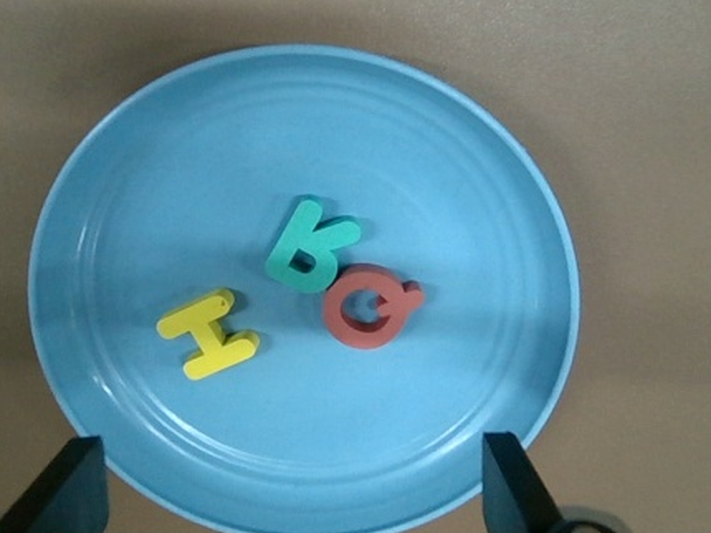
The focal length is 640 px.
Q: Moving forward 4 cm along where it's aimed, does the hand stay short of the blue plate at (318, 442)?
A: yes
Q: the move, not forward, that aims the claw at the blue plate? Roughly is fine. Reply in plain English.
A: Roughly 0 cm right and 5 cm down.
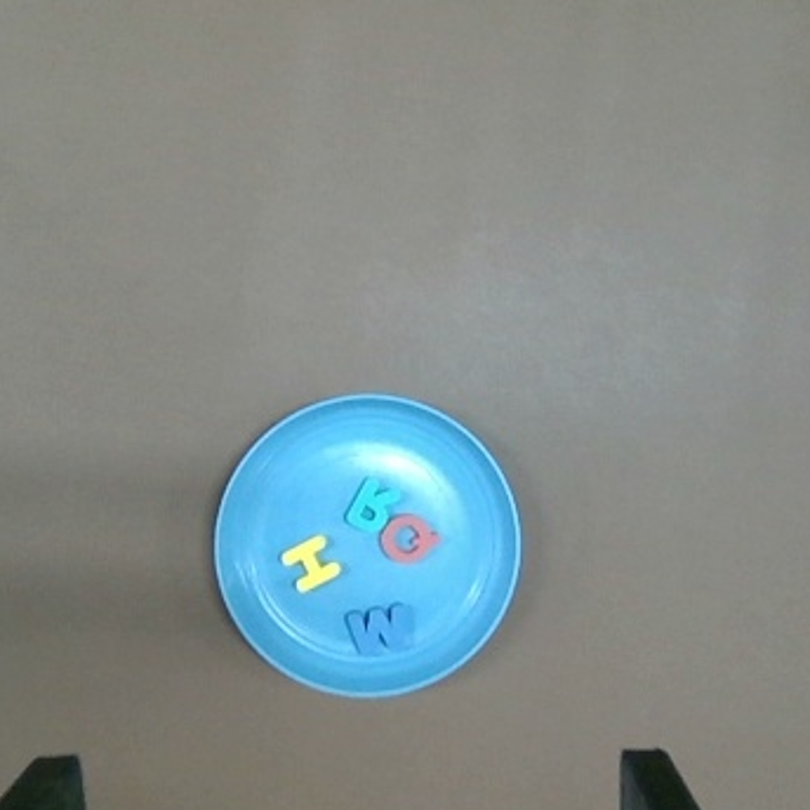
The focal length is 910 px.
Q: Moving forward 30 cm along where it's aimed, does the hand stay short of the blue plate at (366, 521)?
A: yes
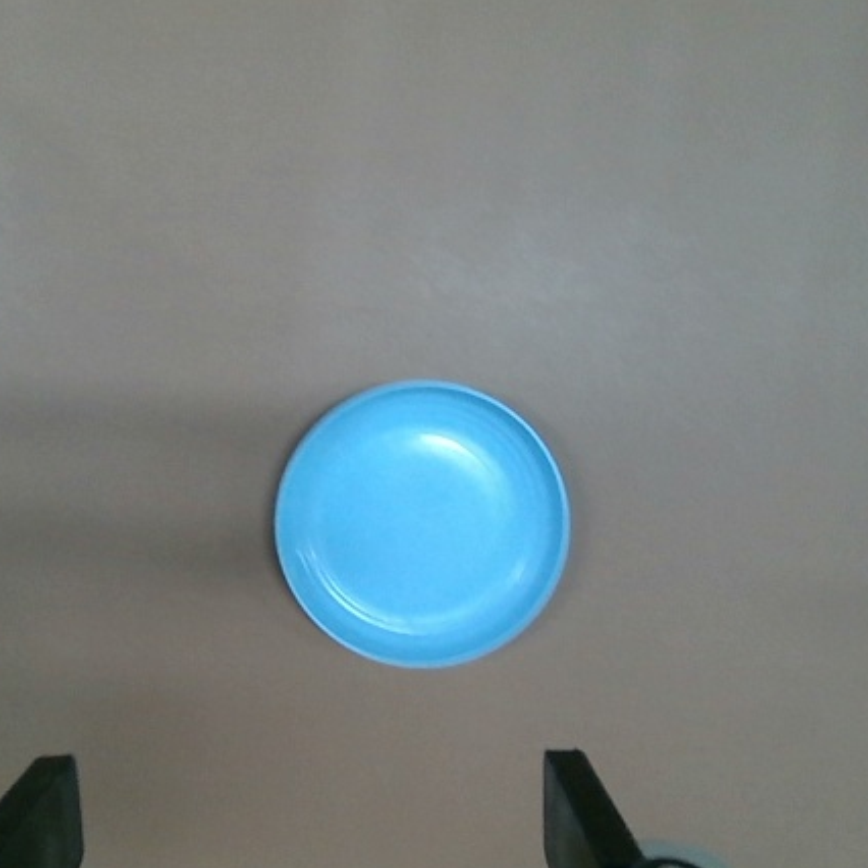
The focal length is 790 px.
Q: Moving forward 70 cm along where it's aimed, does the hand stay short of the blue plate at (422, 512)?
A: no
